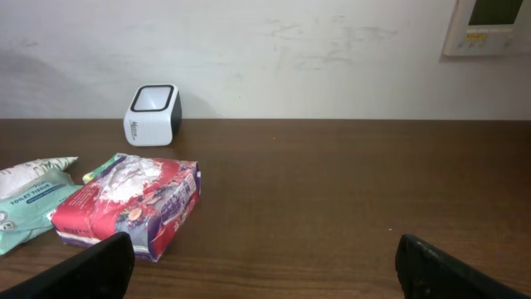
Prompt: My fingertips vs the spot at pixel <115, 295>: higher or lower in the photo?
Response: higher

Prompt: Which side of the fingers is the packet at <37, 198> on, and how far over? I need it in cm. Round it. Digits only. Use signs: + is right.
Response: -28

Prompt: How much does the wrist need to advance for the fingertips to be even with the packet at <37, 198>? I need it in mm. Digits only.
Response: 197

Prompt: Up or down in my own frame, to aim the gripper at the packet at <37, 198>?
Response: down

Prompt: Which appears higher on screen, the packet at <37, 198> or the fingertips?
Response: the packet at <37, 198>

